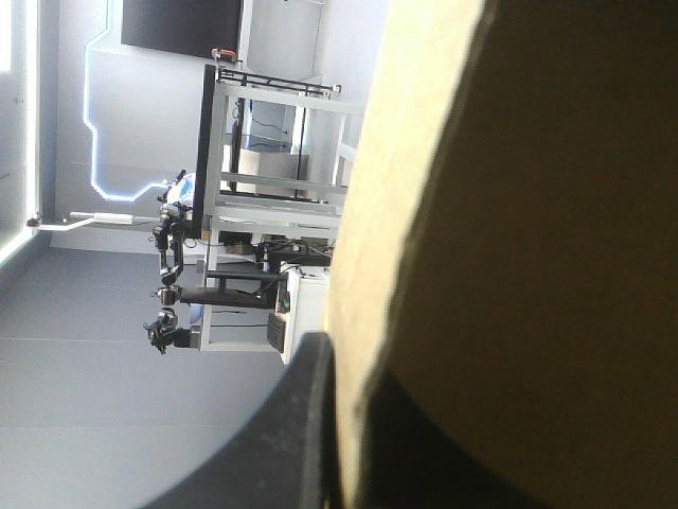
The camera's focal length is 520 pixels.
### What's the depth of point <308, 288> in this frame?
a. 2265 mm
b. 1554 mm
a.

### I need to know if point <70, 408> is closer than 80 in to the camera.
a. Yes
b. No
b.

